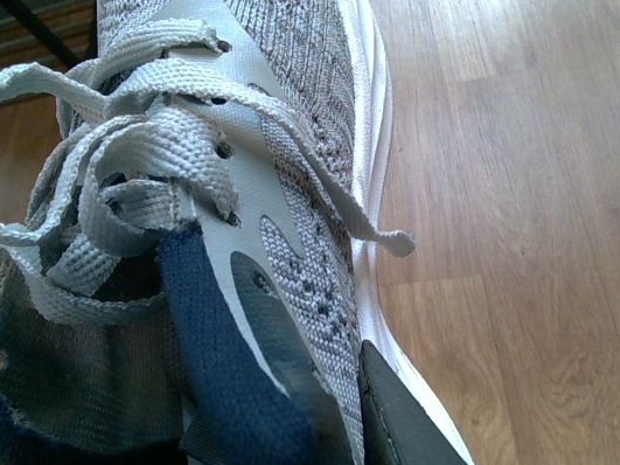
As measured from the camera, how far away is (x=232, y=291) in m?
0.065

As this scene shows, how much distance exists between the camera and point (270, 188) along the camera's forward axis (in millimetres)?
84

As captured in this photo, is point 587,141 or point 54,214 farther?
point 587,141

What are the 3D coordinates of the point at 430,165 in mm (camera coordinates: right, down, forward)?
(144, -80, 562)

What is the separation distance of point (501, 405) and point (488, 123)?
324 millimetres

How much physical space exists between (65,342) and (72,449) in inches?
0.79

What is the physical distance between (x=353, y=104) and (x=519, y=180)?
0.461 metres

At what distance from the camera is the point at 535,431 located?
44.4 centimetres

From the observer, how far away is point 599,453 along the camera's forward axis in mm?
420

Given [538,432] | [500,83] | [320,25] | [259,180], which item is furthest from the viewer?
[500,83]

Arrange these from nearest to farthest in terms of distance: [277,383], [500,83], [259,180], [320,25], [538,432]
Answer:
1. [277,383]
2. [259,180]
3. [320,25]
4. [538,432]
5. [500,83]

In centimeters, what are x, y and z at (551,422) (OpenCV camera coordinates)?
(23.6, 18.5, 44.3)

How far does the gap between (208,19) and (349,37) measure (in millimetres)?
47

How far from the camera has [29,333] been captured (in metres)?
0.084

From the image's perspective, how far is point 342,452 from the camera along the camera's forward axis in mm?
65

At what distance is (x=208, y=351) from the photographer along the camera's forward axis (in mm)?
62

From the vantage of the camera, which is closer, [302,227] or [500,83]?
[302,227]

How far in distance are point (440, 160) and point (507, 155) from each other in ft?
0.247

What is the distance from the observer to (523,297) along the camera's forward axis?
0.488m

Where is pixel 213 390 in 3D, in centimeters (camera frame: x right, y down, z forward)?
(-1.3, 2.1, 6.1)

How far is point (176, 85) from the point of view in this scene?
84 mm

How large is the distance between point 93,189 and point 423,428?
0.063 m

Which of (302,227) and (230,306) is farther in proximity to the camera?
(302,227)
